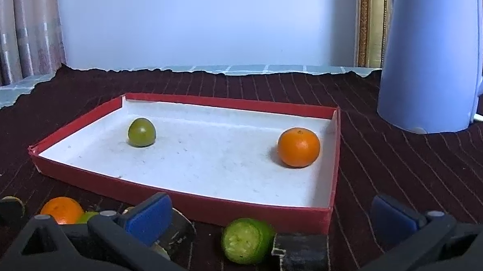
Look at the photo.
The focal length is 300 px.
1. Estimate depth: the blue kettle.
34.8 cm
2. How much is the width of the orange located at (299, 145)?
4.2 cm
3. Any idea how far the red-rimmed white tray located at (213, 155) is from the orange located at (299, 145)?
9.6 cm
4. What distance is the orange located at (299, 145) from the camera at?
29.0 cm
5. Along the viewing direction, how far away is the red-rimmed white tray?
32.2 cm
